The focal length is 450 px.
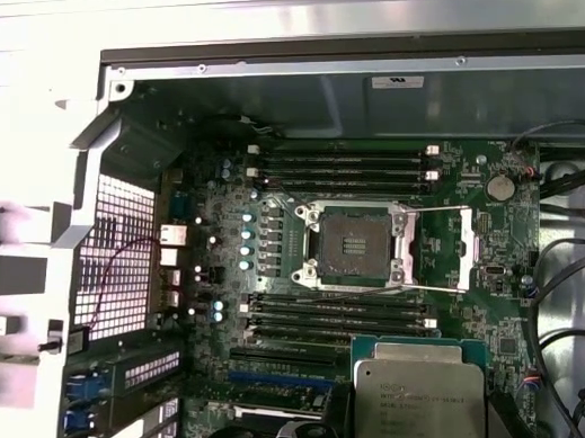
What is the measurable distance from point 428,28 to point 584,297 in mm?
254

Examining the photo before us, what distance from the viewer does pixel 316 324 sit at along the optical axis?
1.167 feet

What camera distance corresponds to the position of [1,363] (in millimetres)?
412

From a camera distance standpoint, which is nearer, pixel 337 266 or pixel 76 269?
pixel 76 269

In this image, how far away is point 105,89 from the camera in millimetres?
257

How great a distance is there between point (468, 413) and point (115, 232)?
0.249 meters

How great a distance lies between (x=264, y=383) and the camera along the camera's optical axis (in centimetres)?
34.8

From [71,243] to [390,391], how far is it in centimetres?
19.3

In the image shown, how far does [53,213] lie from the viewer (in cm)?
39.3

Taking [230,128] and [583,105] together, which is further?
[230,128]

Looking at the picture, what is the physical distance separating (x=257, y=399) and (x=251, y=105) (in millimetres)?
208

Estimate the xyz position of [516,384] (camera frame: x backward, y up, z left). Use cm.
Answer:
(-32.4, -12.3, -16.6)

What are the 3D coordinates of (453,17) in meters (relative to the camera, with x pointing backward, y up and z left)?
(-0.386, 0.174, -0.139)

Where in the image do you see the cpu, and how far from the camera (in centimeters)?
(422, 413), 14.1 centimeters

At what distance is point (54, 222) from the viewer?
0.394 meters

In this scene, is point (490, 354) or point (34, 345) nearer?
point (490, 354)

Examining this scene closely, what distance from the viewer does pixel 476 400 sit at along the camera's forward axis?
0.140 metres

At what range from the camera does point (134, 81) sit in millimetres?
255
